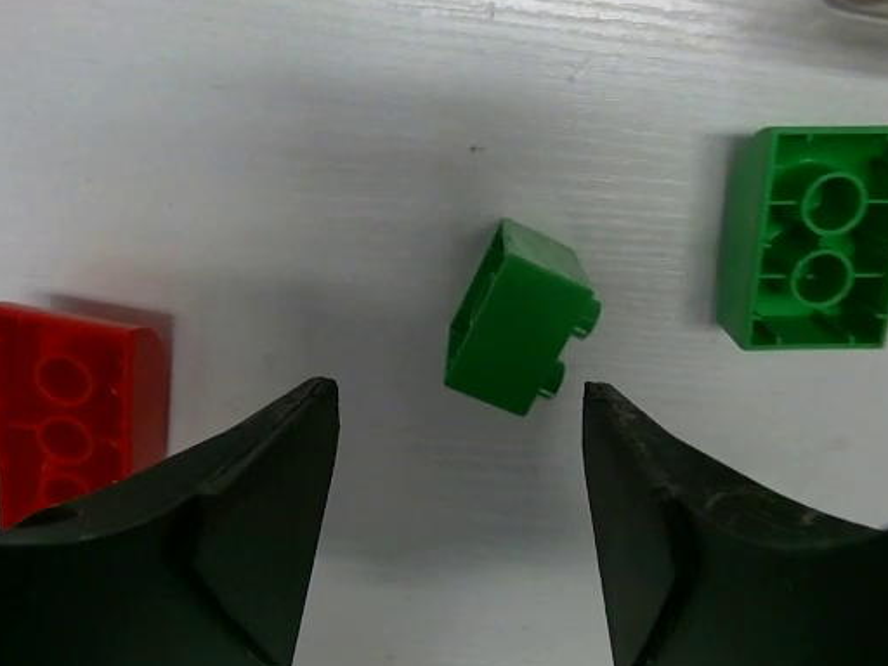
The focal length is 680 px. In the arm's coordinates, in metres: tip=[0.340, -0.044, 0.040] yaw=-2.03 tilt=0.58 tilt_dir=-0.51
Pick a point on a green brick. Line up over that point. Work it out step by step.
Green brick: at (819, 202)
Where the gripper would land: (456, 397)
Error right in the image ≈ 0.077 m
Error up in the image ≈ 0.041 m
Image right, in the arm's axes = (cos(yaw), sin(yaw)) = (cos(-2.03), sin(-2.03)) = (-0.443, -0.896)
Image up, in the arm's axes = (-sin(yaw), cos(yaw)) = (0.896, -0.443)
Move = error right × image right + error up × image up = 0.077 × (-0.443, -0.896) + 0.041 × (0.896, -0.443) = (0.003, -0.087) m
New position = tip + move = (0.340, -0.044) + (0.003, -0.087) = (0.343, -0.131) m
Distance to move = √(0.003² + (-0.087)²) = 0.087 m
Lined up before the move (within 0.02 m)? 0.087 ≥ 0.02, so no
